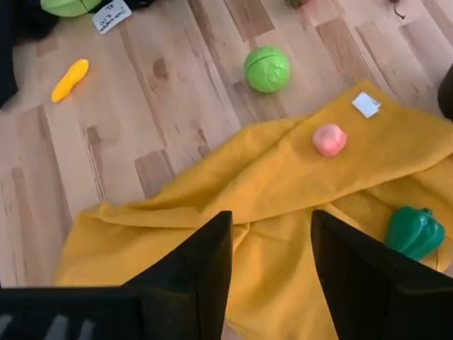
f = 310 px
Sweeping a ruler's edge bottom-to-top across the picture, which object does it meet first, the green round vegetable at <266, 66> or the pink toy at <329, 138>?
(A) the green round vegetable
(B) the pink toy
B

Which of the green round vegetable at <266, 66> or the pink toy at <329, 138> would a wiper moving downward from the image's top border reach sooner?
(A) the green round vegetable
(B) the pink toy
A

A crop window starts centred on the image; to bring it closer to the yellow cloth at <405, 164>, should it slide left or right?
(A) left
(B) right
B

